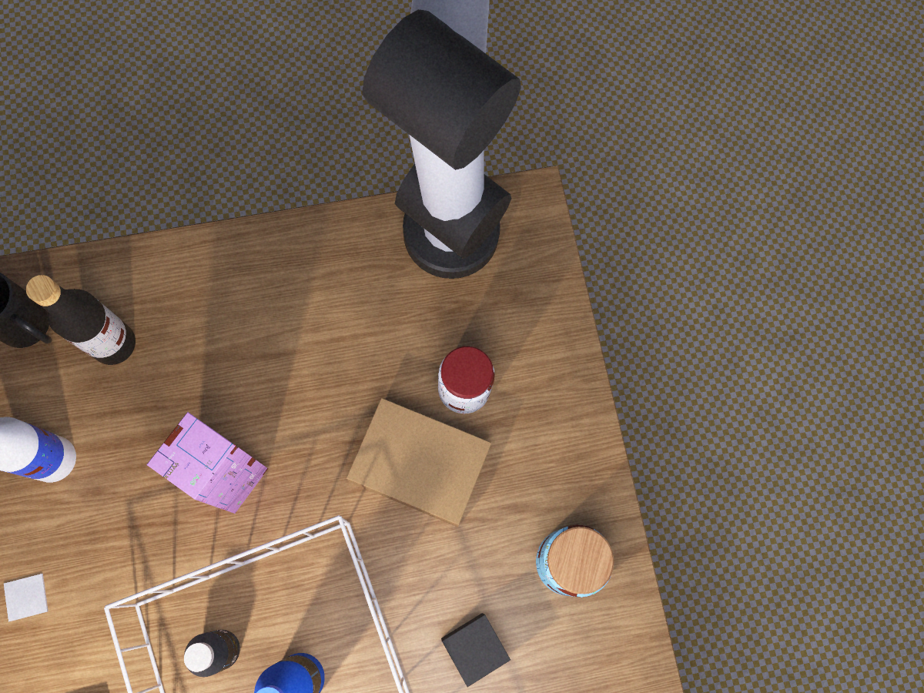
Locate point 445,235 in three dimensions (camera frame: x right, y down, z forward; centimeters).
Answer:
(-2.0, -13.8, 111.1)

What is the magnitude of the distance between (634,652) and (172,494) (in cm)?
61.5

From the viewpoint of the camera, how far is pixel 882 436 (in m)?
2.011

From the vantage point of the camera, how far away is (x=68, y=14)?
2.205 meters

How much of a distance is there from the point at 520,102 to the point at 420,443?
1.295m

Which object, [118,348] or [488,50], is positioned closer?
[118,348]

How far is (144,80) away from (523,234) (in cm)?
134.0

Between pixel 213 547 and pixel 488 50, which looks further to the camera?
pixel 488 50

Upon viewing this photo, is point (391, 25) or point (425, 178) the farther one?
point (391, 25)

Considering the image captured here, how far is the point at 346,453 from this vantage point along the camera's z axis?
3.832 feet

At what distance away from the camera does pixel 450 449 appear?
3.703 feet

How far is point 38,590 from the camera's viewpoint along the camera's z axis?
110.8cm

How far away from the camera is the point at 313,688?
39.05 inches

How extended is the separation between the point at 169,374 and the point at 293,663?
422 millimetres

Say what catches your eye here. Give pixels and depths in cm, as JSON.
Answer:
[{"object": "bottle", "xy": [211, 652], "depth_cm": 99.7}, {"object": "mug", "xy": [21, 316], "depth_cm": 112.0}]

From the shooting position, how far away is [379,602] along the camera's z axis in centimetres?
112.2

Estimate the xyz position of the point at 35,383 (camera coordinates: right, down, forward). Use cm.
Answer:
(-55.9, 4.8, 117.6)

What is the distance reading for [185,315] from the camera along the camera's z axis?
120.7 cm
